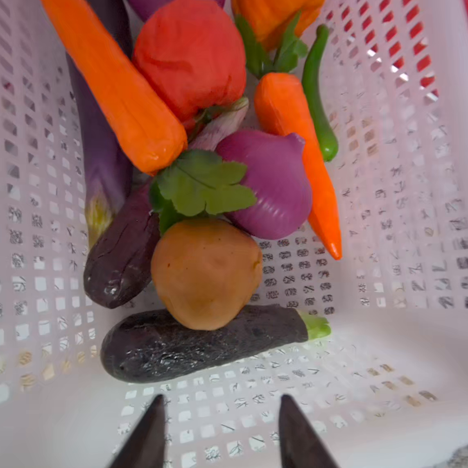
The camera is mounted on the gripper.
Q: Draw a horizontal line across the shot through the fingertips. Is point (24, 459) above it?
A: No.
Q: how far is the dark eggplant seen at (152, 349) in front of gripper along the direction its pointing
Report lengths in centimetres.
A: Something like 6.0cm.
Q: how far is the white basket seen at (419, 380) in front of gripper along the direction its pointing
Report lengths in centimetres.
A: Something like 4.4cm.
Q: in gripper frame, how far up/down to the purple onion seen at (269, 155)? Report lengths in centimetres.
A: Go 6.3cm up.
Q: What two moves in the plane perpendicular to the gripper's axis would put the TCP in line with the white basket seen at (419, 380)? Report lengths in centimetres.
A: Move 11.1cm right and 4.0cm down.
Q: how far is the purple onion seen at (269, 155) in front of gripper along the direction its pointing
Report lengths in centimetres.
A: Something like 10.6cm.
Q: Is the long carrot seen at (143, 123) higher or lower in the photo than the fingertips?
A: The long carrot seen at (143, 123) is higher in the photo.
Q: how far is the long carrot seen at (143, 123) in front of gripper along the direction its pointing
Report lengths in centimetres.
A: Something like 10.6cm.
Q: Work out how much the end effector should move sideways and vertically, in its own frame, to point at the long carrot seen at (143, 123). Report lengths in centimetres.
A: Go 4.3cm left and 7.9cm up.
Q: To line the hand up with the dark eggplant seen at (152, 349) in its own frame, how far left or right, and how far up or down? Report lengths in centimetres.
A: Go 4.1cm left and 3.3cm down.
